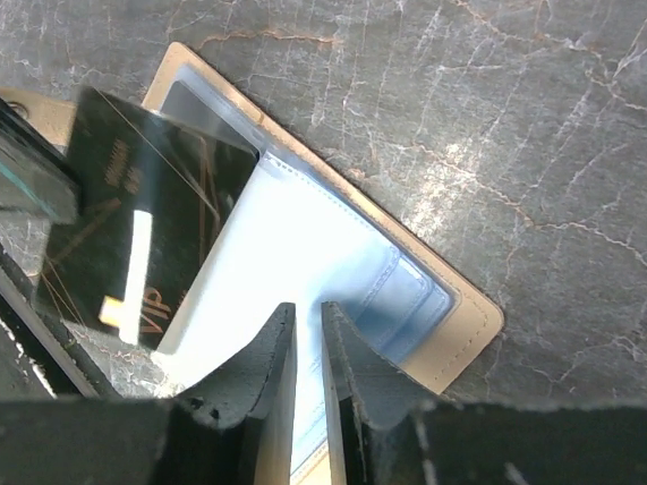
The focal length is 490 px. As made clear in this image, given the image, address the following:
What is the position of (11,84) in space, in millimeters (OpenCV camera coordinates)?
(-168, -85, 261)

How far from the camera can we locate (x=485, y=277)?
0.14m

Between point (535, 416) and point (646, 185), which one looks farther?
point (646, 185)

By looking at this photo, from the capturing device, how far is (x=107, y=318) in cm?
16.6

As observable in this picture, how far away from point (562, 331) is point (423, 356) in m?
0.04

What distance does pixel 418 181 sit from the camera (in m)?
0.14

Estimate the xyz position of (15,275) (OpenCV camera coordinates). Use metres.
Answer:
(-0.173, 0.019, 0.268)

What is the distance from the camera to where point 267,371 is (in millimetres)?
90

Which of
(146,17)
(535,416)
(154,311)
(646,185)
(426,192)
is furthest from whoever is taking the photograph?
(146,17)

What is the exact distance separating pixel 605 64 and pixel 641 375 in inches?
2.96

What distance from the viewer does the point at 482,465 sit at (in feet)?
0.10

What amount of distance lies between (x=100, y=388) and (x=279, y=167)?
0.489 ft

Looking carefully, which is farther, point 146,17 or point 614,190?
point 146,17

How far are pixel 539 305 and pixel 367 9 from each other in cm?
10.1

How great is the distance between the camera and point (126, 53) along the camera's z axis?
0.21m

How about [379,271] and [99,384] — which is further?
[99,384]

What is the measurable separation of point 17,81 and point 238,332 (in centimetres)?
19.8

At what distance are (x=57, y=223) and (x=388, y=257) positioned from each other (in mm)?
103

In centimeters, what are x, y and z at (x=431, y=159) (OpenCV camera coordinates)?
(3.1, -2.4, 14.2)

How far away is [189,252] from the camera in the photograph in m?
0.17

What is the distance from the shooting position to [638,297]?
117mm

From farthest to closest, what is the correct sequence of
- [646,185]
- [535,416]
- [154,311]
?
[154,311], [646,185], [535,416]

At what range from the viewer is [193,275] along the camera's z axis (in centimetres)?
17.1
